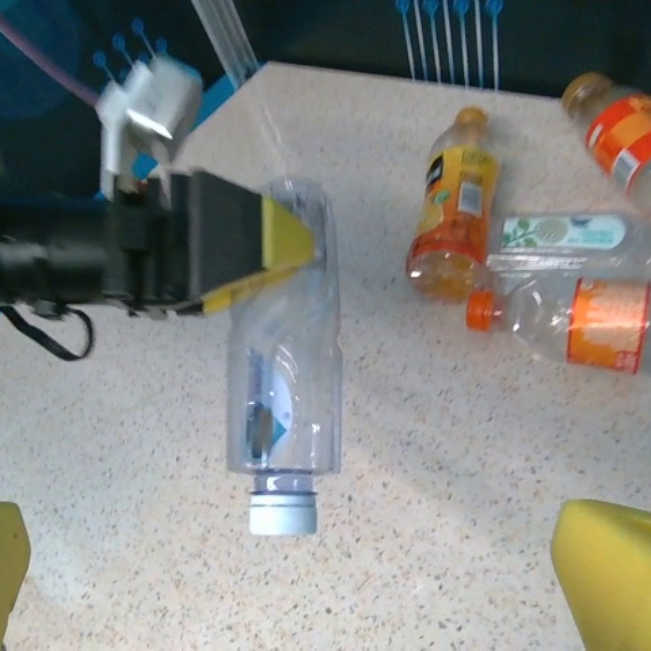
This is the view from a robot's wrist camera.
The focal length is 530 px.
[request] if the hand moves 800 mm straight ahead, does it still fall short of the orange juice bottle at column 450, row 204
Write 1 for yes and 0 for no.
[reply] 0
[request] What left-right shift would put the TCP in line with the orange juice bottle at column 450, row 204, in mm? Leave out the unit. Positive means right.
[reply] 133
